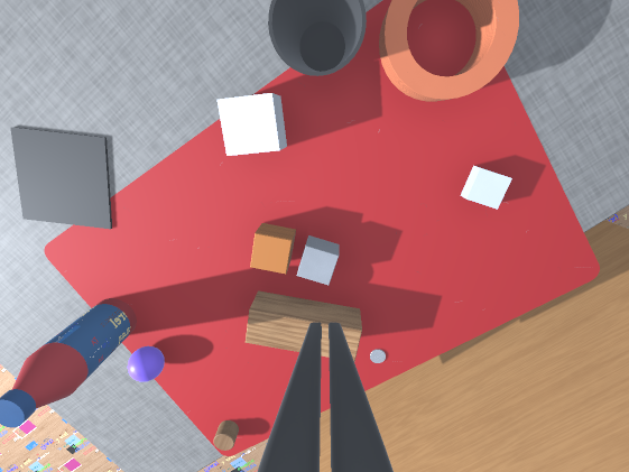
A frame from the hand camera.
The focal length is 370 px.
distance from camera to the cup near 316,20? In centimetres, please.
Roughly 35.2 centimetres
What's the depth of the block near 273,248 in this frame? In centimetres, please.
Roughly 39.3 centimetres
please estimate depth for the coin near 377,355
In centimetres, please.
Roughly 47.0 centimetres
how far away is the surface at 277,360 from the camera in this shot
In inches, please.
Roughly 19.1 inches
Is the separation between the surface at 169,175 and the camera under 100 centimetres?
Yes
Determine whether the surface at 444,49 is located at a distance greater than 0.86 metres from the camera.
No
